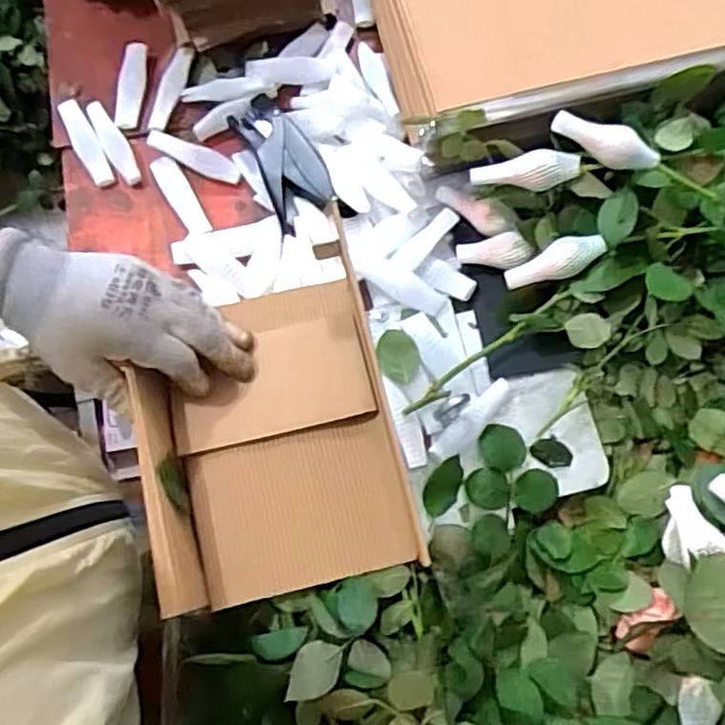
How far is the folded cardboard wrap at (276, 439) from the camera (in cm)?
44.4
